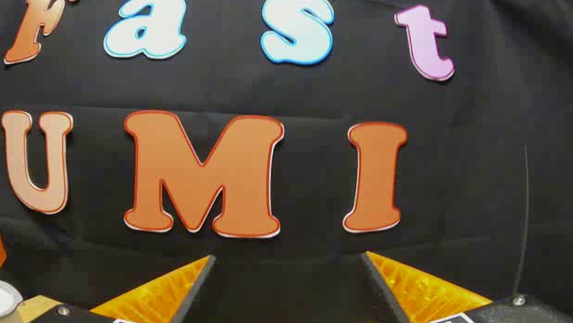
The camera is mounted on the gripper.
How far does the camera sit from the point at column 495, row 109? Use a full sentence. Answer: The point at column 495, row 109 sits 729 mm from the camera.
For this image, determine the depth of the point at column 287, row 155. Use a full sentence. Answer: The range from the camera to the point at column 287, row 155 is 618 mm.
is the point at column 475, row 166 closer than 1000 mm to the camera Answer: Yep
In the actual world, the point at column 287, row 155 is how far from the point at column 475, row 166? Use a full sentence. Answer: A string stretched from the point at column 287, row 155 to the point at column 475, row 166 would measure 506 mm.
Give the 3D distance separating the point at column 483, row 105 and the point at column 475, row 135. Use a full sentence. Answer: Taking depth into account, the point at column 483, row 105 and the point at column 475, row 135 are 110 mm apart.
